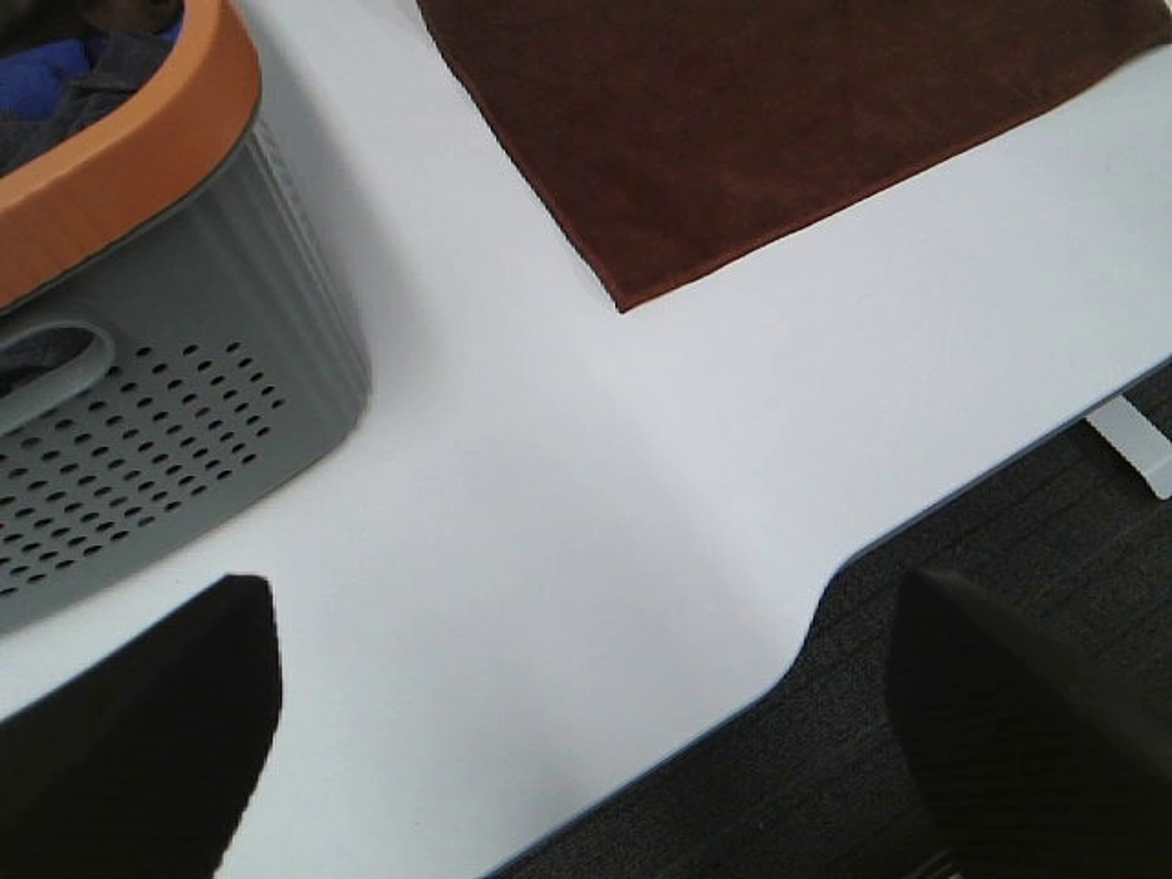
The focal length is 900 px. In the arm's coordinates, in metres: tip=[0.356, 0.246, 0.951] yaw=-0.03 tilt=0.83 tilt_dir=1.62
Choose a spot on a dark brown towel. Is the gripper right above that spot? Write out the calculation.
Dark brown towel: at (685, 132)
Going straight down, the gripper lands at: (615, 768)
Error right in the image ≈ 0.037 m
Error up in the image ≈ 0.295 m
Image right, in the arm's axes = (cos(yaw), sin(yaw)) = (cos(-0.03), sin(-0.03)) = (1.000, -0.030)
Image up, in the arm's axes = (-sin(yaw), cos(yaw)) = (0.030, 1.000)
Move = error right × image right + error up × image up = 0.037 × (1.000, -0.030) + 0.295 × (0.030, 1.000) = (0.046, 0.294) m
Goal = tip + move = (0.356, 0.246) + (0.046, 0.294) = (0.402, 0.540) m
Distance to move = √(0.046² + 0.294²) = 0.298 m
Lined up (within 0.02 m)? 0.298 ≥ 0.02, so no
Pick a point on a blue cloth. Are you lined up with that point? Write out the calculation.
Blue cloth: at (33, 74)
Going straight down, the gripper lands at: (615, 768)
Error right in the image ≈ -0.254 m
Error up in the image ≈ 0.282 m
Image right, in the arm's axes = (cos(yaw), sin(yaw)) = (cos(-0.03), sin(-0.03)) = (1.000, -0.030)
Image up, in the arm's axes = (-sin(yaw), cos(yaw)) = (0.030, 1.000)
Move = error right × image right + error up × image up = -0.254 × (1.000, -0.030) + 0.282 × (0.030, 1.000) = (-0.246, 0.290) m
Goal = tip + move = (0.356, 0.246) + (-0.246, 0.290) = (0.110, 0.536) m
Distance to move = √((-0.246)² + 0.290²) = 0.380 m
Lined up (within 0.02 m)? 0.380 ≥ 0.02, so no
